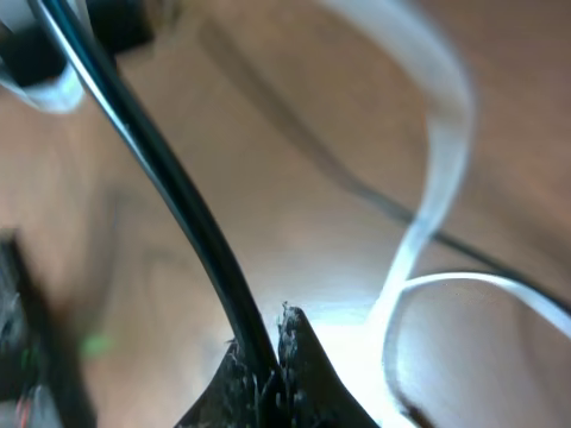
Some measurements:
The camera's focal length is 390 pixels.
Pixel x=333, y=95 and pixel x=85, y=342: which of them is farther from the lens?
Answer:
pixel x=85, y=342
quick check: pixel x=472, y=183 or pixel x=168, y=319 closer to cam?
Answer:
pixel x=472, y=183
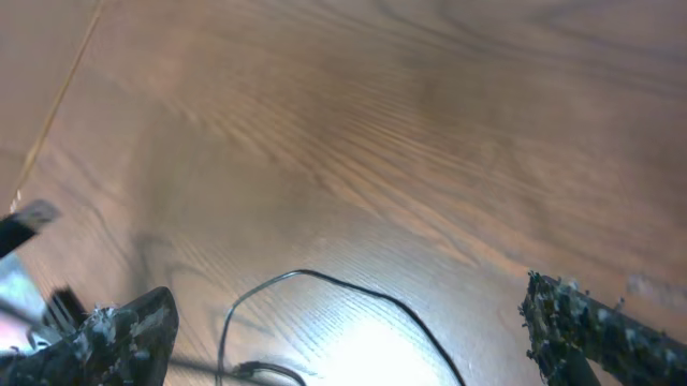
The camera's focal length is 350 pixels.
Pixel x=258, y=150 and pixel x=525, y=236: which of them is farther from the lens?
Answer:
pixel x=258, y=150
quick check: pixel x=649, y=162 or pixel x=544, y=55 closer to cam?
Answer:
pixel x=649, y=162
